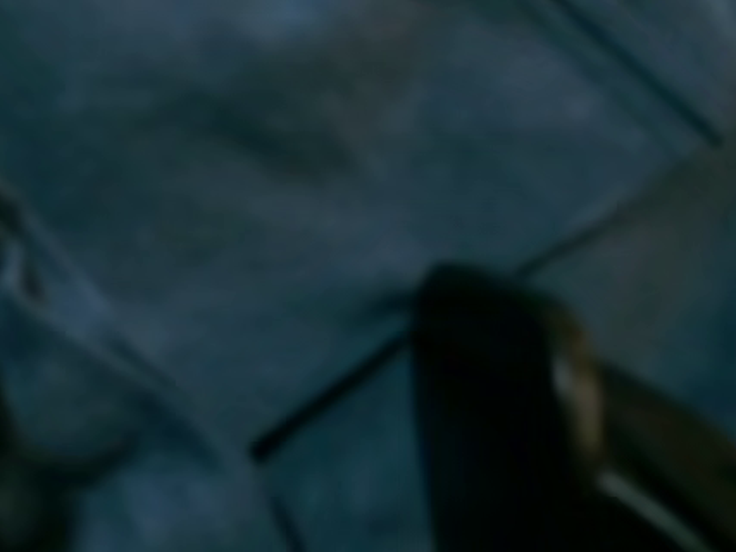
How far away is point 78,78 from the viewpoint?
10.1 centimetres

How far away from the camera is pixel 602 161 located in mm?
116

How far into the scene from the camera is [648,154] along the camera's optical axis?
11.7cm

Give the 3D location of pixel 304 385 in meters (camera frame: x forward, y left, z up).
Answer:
(0.106, 0.007, -0.012)

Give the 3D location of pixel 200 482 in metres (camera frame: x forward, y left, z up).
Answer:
(0.098, 0.018, -0.022)

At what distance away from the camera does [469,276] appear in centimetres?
9.8

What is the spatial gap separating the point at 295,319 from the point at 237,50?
29 mm

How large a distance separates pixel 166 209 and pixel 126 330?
14 millimetres

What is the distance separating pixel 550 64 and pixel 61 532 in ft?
0.247

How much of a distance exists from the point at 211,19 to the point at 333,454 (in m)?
0.049

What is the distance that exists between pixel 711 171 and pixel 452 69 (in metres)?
0.033

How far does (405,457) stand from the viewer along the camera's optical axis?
0.110m

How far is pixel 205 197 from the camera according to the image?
4.12 inches

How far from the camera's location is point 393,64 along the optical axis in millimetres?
112

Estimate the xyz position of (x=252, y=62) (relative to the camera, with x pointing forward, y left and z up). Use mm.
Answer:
(104, 13, 22)

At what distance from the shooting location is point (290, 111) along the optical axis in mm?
106

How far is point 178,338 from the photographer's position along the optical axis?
0.334ft

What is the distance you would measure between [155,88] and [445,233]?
0.036m
